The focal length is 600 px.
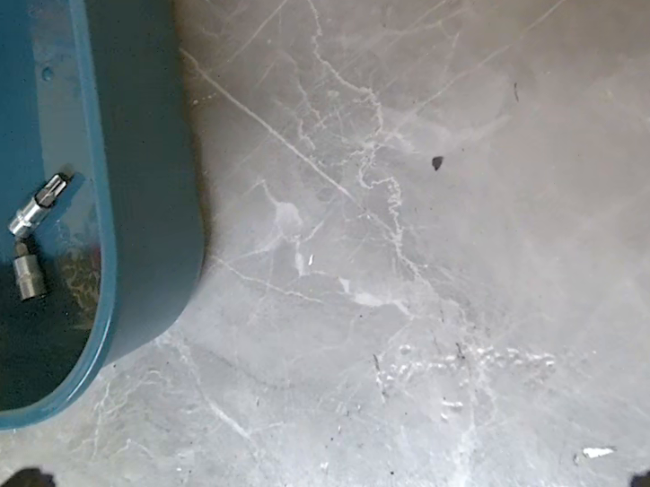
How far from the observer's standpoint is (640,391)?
0.19m

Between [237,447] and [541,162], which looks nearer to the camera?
[541,162]

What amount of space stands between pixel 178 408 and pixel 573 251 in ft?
0.54

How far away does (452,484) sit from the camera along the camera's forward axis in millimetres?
219

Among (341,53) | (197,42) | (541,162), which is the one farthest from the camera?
(197,42)

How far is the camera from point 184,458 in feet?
0.85

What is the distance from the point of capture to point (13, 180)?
277mm

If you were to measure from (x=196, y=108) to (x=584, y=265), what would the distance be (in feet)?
0.50

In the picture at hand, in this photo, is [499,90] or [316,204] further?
[316,204]

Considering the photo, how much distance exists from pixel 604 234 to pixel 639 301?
0.02m

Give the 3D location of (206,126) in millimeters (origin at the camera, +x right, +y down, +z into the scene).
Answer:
(-47, -45, 240)

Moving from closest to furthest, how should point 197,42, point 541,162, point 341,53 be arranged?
point 541,162
point 341,53
point 197,42

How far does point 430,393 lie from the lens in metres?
0.22

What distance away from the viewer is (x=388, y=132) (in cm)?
21.3

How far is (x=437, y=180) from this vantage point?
0.685 ft

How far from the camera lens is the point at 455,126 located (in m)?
0.20

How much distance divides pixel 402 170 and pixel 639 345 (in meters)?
0.09

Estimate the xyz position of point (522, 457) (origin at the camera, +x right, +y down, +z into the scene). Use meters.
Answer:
(0.065, 0.064, 0.209)

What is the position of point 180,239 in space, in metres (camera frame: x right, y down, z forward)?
(-0.051, -0.002, 0.218)

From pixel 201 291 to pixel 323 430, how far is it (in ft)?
0.23

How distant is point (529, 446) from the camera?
0.682ft

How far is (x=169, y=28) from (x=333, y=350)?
132 mm

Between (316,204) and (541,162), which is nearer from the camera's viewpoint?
(541,162)
